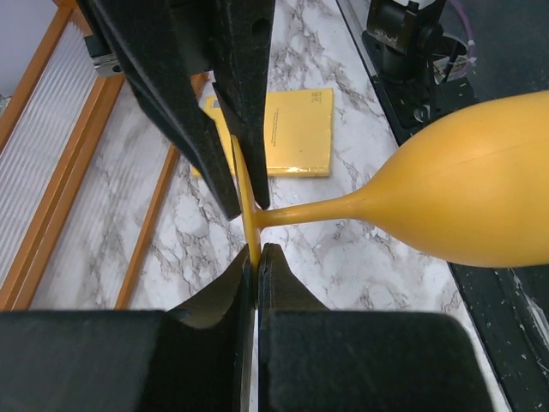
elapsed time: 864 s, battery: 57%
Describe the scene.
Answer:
A close-up view shows dark gripper fingers by the thin stem of a smooth, rounded yellow object. Behind them is a marble-patterned surface with a flat yellow item on it. Wooden strips run along the left, and dark equipment is visible on the right.
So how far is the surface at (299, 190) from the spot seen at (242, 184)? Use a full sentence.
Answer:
A string stretched from the surface at (299, 190) to the spot seen at (242, 184) would measure 36.4 centimetres.
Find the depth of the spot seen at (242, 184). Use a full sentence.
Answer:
The distance from the camera to the spot seen at (242, 184) is 13.8 centimetres.
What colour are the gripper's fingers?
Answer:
Black.
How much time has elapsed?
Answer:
The elapsed time is 864 s.
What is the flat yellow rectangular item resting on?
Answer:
It is resting on a white and grey marble-patterned surface.
